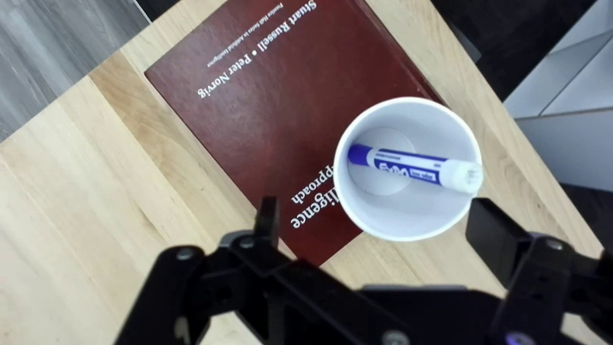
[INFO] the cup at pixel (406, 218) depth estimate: 0.236 m
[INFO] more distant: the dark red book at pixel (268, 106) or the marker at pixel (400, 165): The dark red book
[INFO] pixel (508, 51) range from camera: 1.186 m
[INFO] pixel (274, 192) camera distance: 0.327 m
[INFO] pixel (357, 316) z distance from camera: 0.075 m
